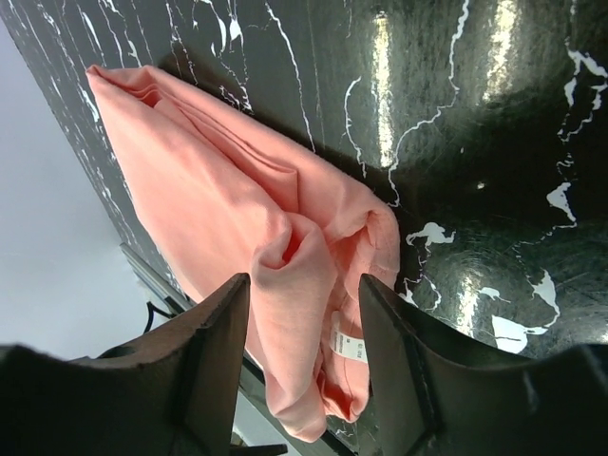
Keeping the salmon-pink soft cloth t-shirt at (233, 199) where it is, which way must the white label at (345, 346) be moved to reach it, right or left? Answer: left
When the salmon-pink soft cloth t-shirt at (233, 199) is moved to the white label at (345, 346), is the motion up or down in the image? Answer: down
